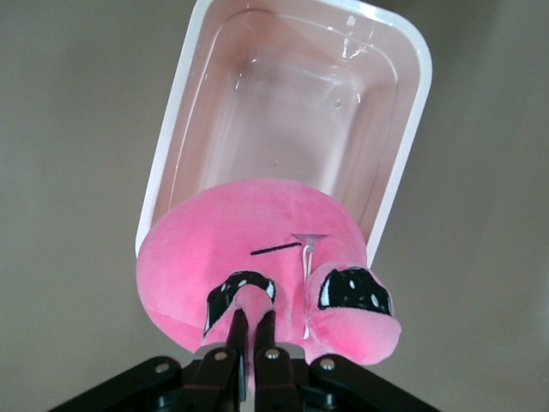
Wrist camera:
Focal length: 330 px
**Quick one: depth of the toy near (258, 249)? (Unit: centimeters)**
20.1 cm

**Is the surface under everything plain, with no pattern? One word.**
Yes

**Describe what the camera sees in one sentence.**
A black gripper is at a pink plush toy with black patches, which overlaps the near end of an empty pale plastic tub on a plain grey-brown surface.

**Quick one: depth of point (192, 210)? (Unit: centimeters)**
22.0 cm

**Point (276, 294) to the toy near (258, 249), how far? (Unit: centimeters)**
4.0 cm

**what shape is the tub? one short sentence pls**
It's a rectangle with rounded corners.

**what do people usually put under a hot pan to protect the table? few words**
A trivet or heat mat

